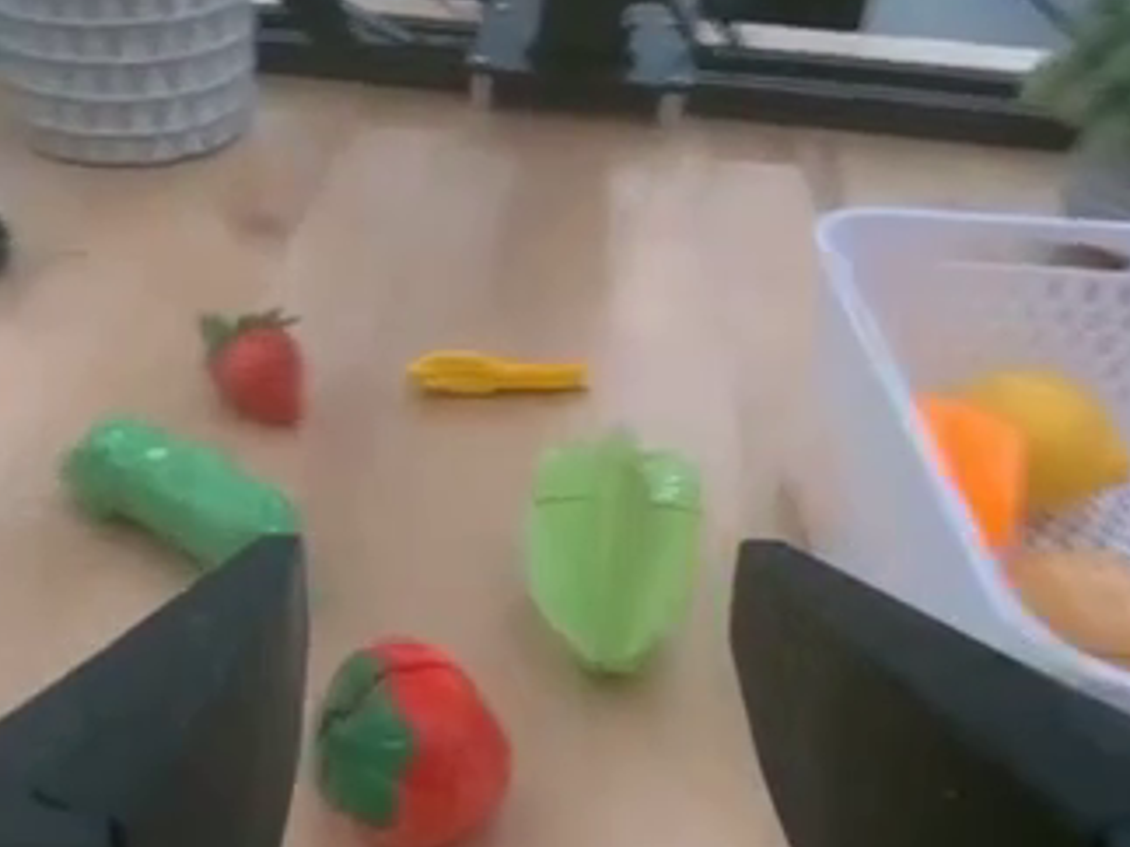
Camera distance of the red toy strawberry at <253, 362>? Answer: 38.5cm
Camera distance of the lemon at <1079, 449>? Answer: 33.7cm
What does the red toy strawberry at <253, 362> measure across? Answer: 3.1cm
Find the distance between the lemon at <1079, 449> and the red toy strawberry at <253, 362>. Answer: 25.9cm
